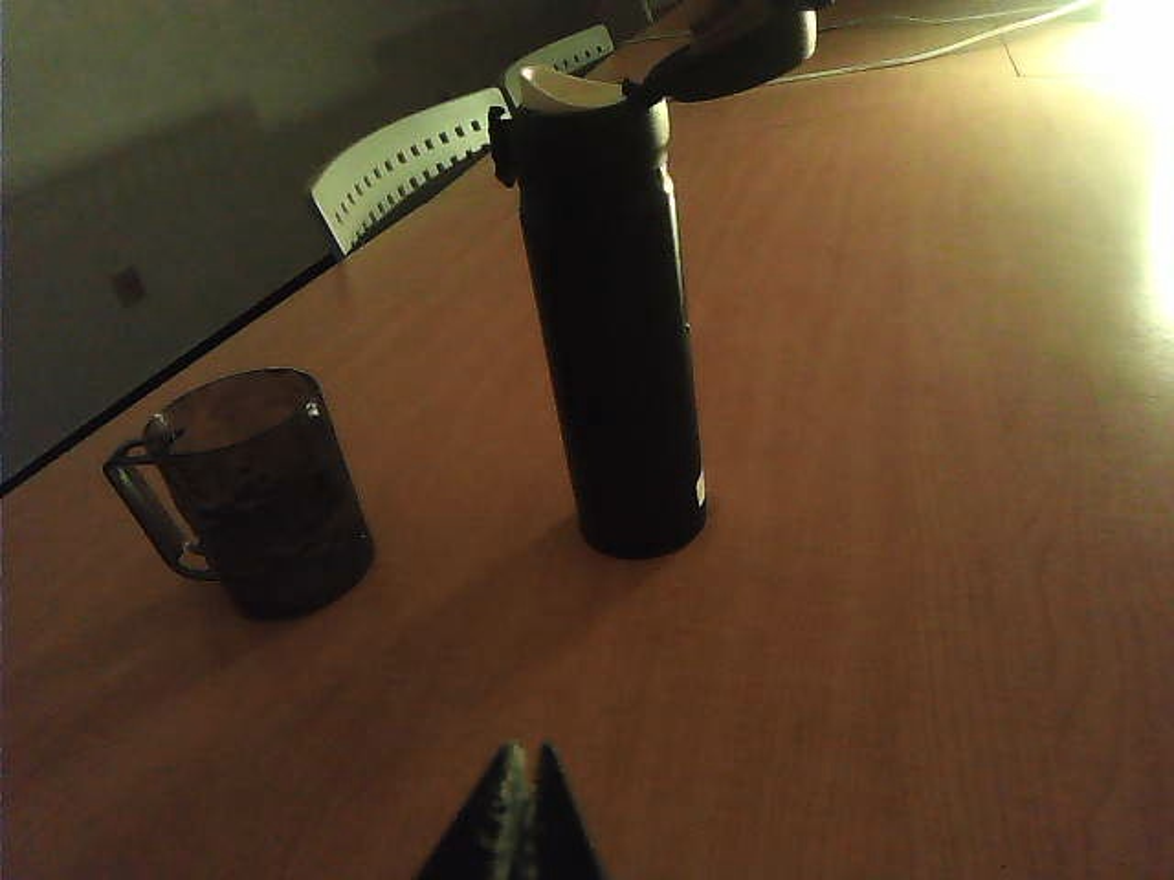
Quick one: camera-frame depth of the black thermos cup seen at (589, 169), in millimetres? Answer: 303 millimetres.
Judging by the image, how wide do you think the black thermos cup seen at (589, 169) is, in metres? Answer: 0.061 metres.
